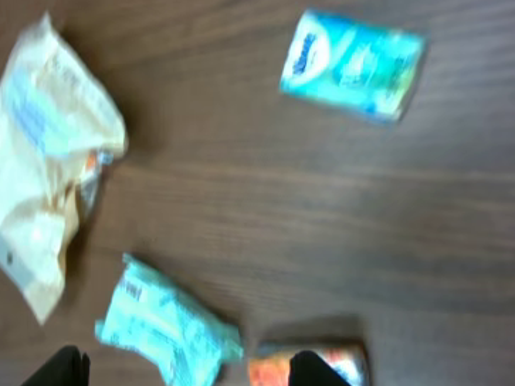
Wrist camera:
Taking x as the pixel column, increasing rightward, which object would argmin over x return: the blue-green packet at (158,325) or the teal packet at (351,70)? The blue-green packet.
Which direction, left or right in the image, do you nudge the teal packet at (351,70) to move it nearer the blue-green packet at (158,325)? Left.
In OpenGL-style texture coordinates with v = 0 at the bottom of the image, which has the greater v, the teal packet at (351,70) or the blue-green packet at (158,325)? The teal packet.
